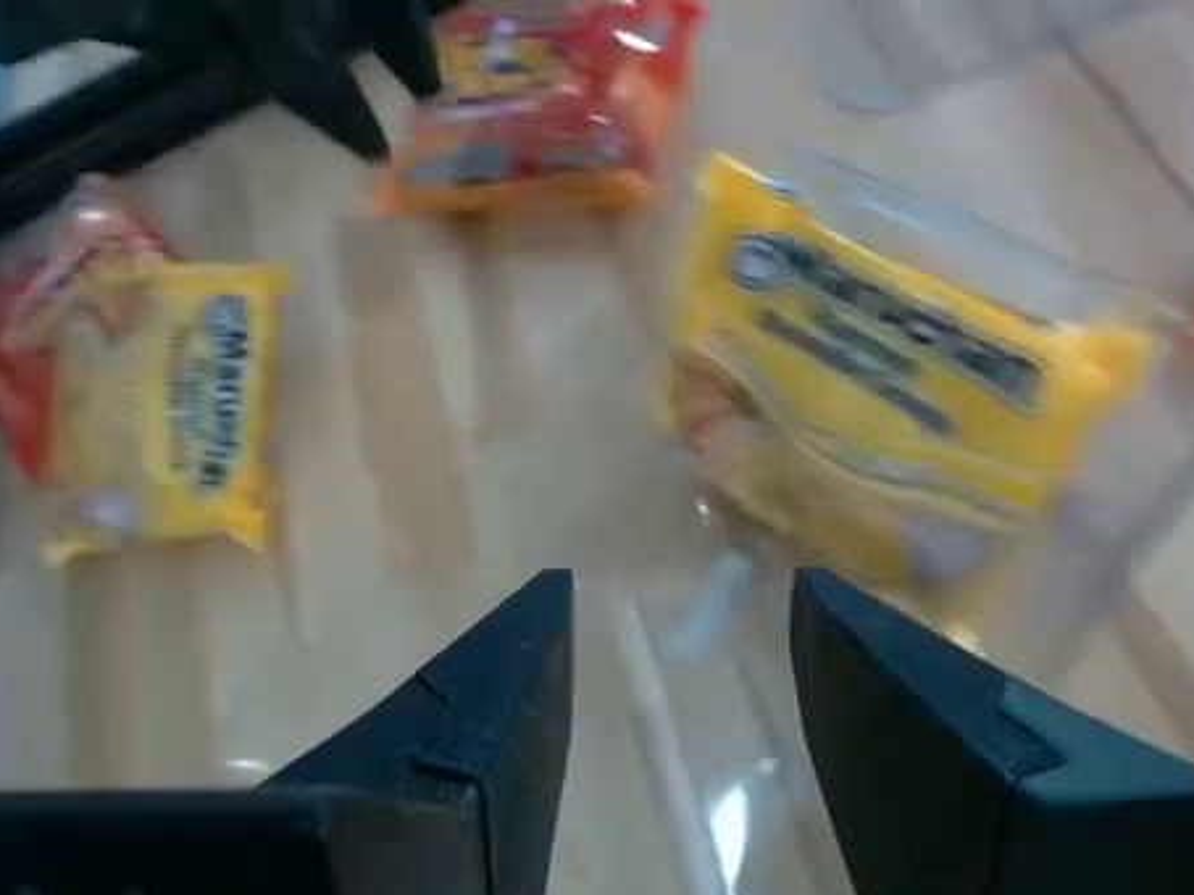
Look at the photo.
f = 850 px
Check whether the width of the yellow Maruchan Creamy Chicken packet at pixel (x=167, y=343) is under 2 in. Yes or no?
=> No
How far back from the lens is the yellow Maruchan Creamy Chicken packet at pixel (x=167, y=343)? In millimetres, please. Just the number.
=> 383
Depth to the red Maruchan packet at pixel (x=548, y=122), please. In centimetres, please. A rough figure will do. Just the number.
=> 38
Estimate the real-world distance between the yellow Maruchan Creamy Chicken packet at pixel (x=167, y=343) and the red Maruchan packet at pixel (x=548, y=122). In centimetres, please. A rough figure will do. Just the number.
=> 20
